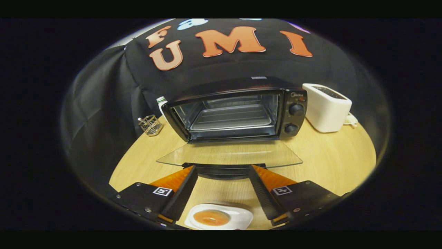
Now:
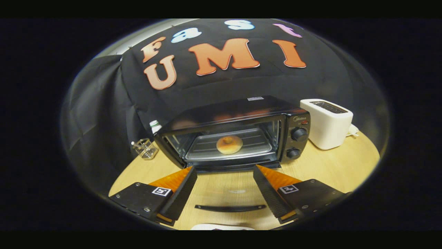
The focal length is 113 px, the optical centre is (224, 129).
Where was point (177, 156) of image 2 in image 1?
[182, 126]
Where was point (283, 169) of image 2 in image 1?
[281, 145]
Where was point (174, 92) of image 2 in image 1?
[180, 72]
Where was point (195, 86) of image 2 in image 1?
[201, 67]
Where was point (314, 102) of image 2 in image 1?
[315, 87]
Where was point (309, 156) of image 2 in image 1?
[307, 136]
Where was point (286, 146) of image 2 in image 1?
[284, 120]
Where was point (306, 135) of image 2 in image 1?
[303, 110]
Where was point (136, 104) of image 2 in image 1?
[141, 85]
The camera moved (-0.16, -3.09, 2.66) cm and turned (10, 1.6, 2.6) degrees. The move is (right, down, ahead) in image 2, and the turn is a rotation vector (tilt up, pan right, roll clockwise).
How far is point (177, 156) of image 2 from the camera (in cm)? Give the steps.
Same point in image 1: (182, 126)
Lens distortion: too large to triangulate
Estimated depth ≈ 28.6 cm
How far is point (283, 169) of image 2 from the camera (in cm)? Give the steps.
Same point in image 1: (281, 145)
Lens distortion: too large to triangulate
Estimated depth ≈ 26.8 cm
